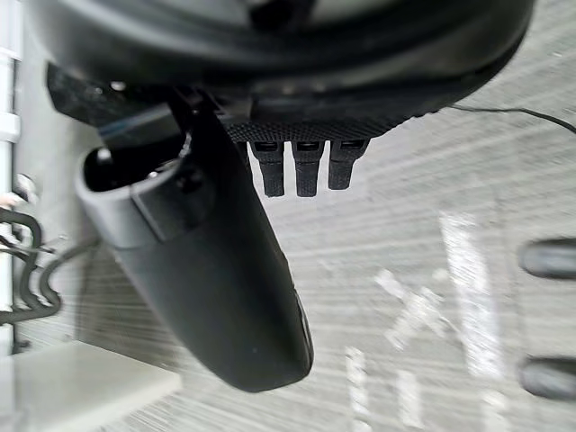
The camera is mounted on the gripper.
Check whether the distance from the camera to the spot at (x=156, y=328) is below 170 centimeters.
yep
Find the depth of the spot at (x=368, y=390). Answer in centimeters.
65.5 centimeters
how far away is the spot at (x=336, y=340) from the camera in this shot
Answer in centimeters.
70.9 centimeters
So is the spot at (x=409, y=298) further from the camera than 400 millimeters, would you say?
yep
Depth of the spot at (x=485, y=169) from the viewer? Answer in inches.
20.9 inches
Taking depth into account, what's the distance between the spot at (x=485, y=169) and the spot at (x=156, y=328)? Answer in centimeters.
132.1 centimeters
